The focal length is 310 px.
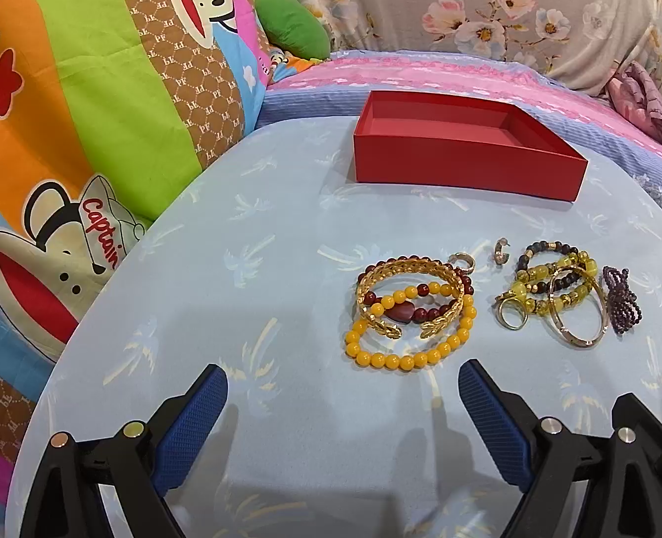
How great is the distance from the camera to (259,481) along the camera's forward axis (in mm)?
109

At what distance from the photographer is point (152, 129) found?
0.927ft

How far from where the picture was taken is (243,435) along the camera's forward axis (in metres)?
0.126

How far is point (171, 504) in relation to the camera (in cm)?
9.7

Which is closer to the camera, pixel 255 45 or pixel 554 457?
pixel 554 457

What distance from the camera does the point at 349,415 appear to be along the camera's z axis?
0.131m

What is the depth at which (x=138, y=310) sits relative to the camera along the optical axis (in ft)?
0.624

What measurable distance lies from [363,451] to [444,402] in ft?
0.150

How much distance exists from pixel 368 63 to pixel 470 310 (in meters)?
0.934

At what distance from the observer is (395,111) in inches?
17.20

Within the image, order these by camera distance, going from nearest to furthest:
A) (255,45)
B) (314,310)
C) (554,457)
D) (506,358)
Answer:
1. (554,457)
2. (506,358)
3. (314,310)
4. (255,45)

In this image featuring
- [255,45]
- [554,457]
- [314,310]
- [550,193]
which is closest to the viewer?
[554,457]

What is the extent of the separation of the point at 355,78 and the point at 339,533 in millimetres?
717

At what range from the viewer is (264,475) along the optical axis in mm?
111

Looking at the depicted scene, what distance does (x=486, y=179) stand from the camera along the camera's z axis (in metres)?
0.255

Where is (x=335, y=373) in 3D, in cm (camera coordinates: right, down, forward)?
(0.2, 5.3, 14.9)

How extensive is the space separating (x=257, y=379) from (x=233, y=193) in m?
0.212

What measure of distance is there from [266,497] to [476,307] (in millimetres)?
154

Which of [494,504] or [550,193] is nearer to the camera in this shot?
[494,504]

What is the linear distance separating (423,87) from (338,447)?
0.611m

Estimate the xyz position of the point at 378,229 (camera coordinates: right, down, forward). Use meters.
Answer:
(0.036, -0.031, 0.232)

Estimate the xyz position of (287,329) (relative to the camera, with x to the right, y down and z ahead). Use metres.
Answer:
(-0.025, 0.035, 0.171)

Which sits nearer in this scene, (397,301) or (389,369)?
(389,369)
